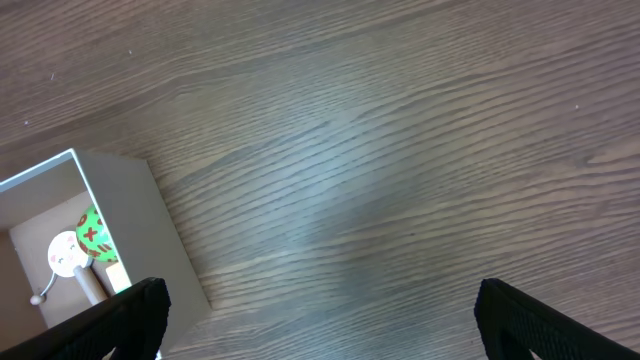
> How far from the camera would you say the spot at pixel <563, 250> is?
The camera is 331 millimetres from the spot at pixel <563, 250>.
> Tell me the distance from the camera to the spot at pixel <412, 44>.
Its depth is about 351 millimetres.
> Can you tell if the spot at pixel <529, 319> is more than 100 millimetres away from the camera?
no
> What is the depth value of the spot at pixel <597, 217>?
That's 330 millimetres.
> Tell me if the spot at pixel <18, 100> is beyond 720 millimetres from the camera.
no
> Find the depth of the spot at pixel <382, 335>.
It's about 341 millimetres away.
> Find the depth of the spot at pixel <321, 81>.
Its depth is about 357 millimetres.
